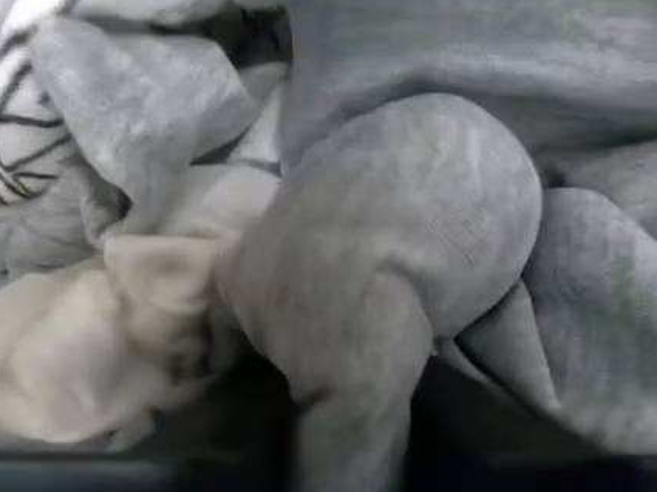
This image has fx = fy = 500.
Relative to the grey garment at pixel 415,231, is the white garment at pixel 88,341 on the left or the right in the image? Left
To be placed on the grey garment at pixel 415,231, does the white garment at pixel 88,341 have to go down or up in the frame? Up
